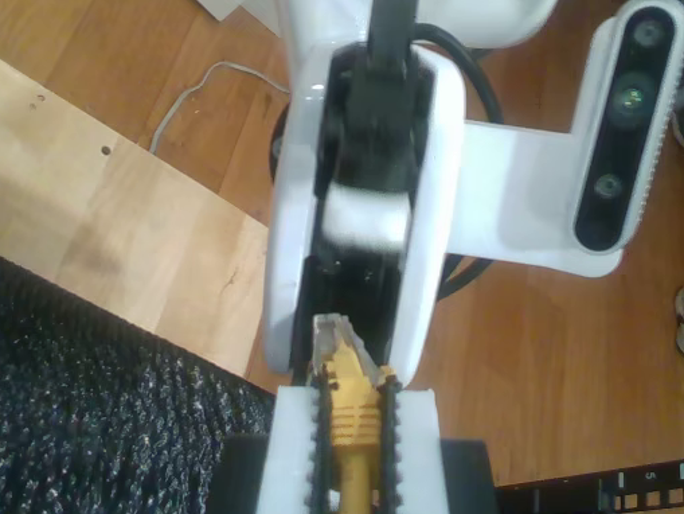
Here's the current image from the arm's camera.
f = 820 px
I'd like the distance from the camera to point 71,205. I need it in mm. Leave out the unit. 655
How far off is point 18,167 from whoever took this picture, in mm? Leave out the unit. 635
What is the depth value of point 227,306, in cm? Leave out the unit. 72.8
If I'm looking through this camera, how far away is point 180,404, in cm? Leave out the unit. 55.2
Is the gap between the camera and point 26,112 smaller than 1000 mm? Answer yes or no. Yes
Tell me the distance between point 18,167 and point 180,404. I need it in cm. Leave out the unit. 23.3
